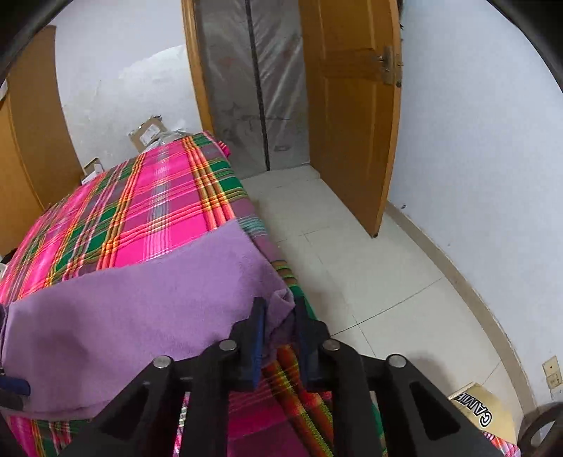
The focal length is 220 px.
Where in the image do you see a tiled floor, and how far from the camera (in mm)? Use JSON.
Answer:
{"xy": [352, 264], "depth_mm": 1061}

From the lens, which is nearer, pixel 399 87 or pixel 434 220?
pixel 399 87

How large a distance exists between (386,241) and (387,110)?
28.51 inches

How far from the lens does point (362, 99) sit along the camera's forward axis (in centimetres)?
83.4

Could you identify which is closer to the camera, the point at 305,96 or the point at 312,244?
the point at 312,244

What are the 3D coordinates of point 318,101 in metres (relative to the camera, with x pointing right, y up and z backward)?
(0.293, 1.056, -1.303)

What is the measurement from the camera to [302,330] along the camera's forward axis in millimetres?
87

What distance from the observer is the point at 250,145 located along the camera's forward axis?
1.64 metres

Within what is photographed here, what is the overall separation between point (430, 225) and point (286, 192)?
1.04m

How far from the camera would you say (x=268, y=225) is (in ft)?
4.42

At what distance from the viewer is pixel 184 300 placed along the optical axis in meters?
0.13

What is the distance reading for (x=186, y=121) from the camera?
111.7 centimetres

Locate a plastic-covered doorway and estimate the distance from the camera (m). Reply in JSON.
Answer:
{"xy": [253, 88], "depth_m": 1.322}

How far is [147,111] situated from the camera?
0.97 m

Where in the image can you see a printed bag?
(475, 411)

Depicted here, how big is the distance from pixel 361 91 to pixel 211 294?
113.6 cm

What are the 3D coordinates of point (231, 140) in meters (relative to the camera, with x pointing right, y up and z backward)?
(-0.376, 0.846, -1.560)

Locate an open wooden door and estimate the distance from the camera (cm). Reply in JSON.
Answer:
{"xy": [352, 123], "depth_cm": 101.0}

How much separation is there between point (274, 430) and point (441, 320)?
1.05 metres

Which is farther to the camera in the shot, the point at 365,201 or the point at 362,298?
the point at 365,201

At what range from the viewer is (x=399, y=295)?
2.914 ft
